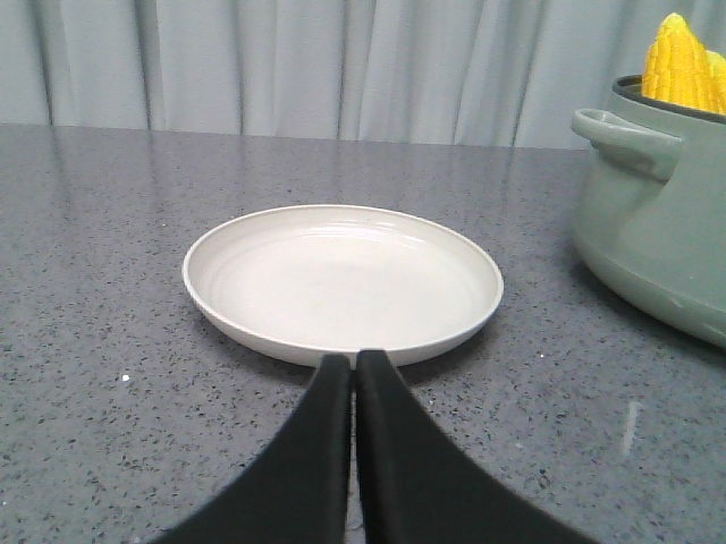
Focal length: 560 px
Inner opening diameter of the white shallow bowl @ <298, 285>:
0.190 meters
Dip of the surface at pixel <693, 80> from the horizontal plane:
33 degrees
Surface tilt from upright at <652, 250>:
3 degrees
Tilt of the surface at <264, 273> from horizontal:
5 degrees
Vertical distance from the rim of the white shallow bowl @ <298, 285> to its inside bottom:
0.022 meters
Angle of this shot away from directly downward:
63 degrees
